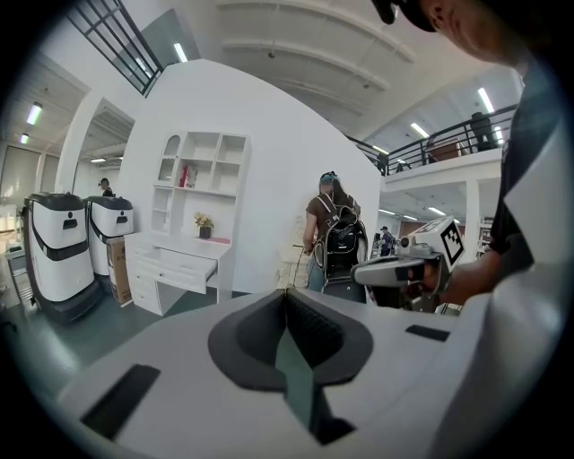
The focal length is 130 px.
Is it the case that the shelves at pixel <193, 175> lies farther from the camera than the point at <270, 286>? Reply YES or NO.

NO

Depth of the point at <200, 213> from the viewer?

About 122.5 cm

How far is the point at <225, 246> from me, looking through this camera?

About 123.5 cm

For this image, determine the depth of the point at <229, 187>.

About 146.9 cm

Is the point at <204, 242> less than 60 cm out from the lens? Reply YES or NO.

NO

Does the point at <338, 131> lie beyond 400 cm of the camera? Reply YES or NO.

NO

